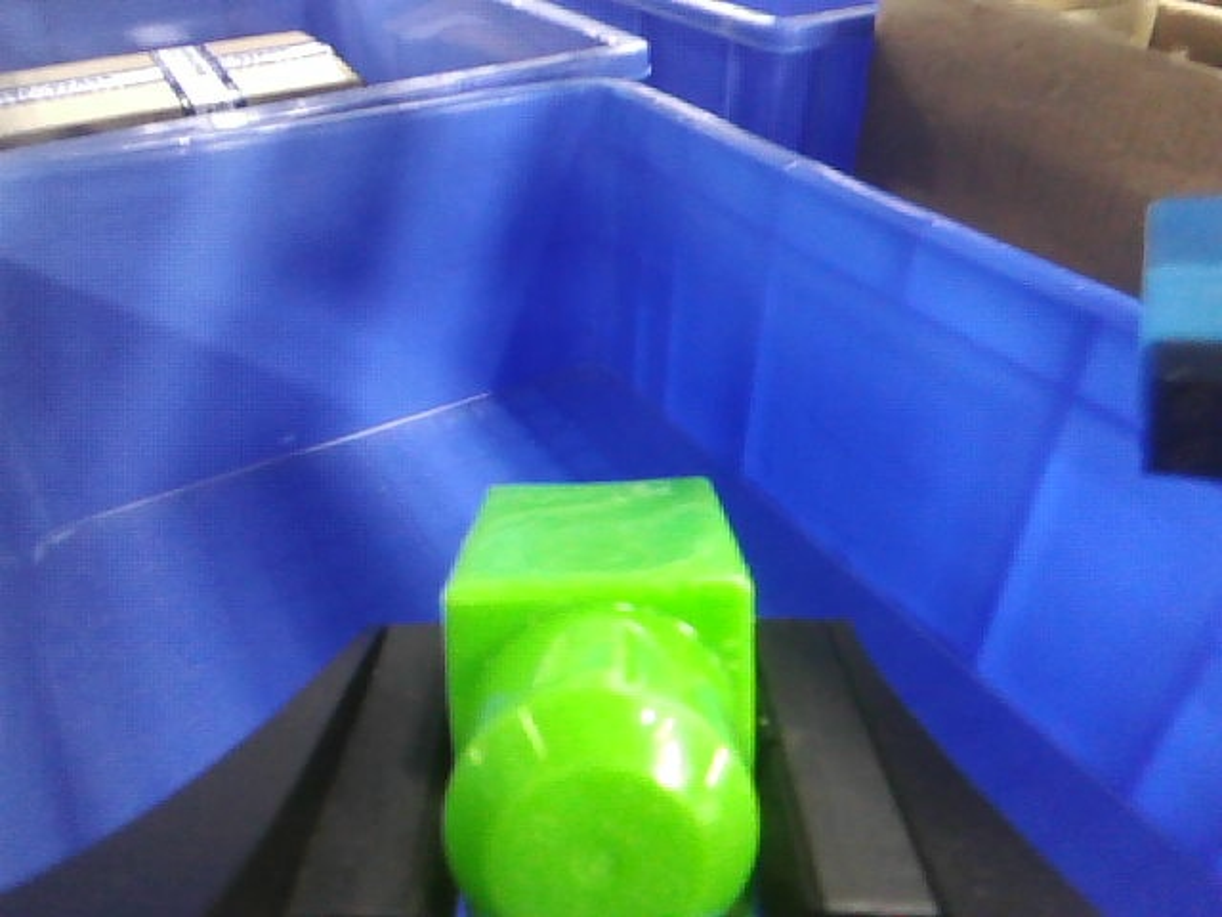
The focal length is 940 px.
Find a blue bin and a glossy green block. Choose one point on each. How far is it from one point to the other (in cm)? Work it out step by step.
Blue bin: pixel (917, 383), depth ≈ 33.4 cm
Glossy green block: pixel (596, 574), depth ≈ 9.5 cm
Gap in the image plane ≈ 12.0 cm
Depth gap = 33.4 - 9.5 = 23.9 cm
Straight-line distance = sqrt(gap in the image plane^2 + depth gap^2) = sqrt(12.0^2 + 23.9^2) = 26.7 cm
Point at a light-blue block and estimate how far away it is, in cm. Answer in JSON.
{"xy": [1184, 335], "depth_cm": 15.5}
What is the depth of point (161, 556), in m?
0.409
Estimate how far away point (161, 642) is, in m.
0.372
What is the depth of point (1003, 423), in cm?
30.8
